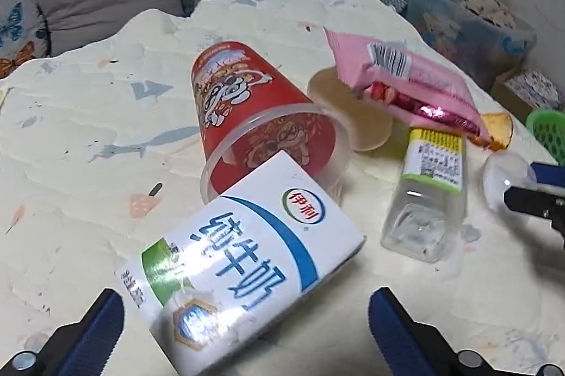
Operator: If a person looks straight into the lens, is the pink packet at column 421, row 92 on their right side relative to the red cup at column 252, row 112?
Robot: no
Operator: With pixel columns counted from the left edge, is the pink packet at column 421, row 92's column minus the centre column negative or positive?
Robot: positive
